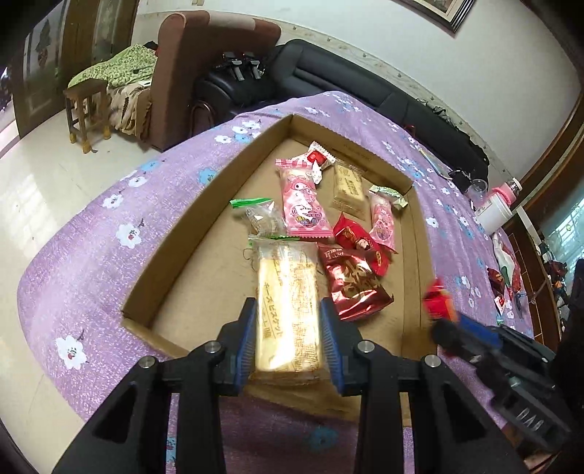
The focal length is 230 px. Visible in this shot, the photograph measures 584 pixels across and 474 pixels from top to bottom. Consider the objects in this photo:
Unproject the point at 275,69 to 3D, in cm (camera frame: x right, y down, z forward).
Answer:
(-10.6, -122.1, 120.1)

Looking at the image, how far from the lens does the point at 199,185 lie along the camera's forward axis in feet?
0.598

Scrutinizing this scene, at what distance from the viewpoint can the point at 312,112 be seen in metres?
0.371

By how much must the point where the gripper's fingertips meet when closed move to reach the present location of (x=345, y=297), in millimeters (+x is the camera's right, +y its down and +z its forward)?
(39, 2, 23)

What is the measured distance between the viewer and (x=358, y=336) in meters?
0.086

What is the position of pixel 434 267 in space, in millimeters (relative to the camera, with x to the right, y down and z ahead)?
(198, 31, 261)

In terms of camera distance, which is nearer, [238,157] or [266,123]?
[238,157]

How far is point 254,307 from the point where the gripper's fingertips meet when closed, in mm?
27

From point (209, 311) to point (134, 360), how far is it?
0.199 feet

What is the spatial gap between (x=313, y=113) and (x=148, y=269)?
0.395 meters

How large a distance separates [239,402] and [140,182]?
0.190 meters

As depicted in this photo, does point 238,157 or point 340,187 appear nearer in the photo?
point 238,157

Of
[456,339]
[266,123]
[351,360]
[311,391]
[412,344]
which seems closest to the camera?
[351,360]

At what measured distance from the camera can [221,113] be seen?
1.038m

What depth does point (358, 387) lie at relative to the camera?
64 mm

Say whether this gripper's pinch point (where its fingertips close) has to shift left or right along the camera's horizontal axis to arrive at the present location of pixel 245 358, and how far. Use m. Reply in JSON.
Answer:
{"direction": "left", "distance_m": 0.017}

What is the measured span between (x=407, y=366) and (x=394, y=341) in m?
0.124

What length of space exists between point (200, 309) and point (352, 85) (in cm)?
158.6

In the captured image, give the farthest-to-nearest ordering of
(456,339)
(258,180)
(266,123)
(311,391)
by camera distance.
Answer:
(266,123), (258,180), (311,391), (456,339)

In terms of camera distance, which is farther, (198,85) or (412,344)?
(198,85)

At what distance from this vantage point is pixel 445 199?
16.29 inches

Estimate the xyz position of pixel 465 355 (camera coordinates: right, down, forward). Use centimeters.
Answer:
(10.3, 6.5, 9.0)

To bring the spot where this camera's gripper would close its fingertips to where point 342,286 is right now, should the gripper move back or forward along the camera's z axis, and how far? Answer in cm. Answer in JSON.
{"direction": "forward", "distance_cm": 2.8}

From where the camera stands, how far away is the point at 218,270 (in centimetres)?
15.3

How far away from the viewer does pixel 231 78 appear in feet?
3.140

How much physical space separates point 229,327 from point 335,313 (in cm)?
5.0

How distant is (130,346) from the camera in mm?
98
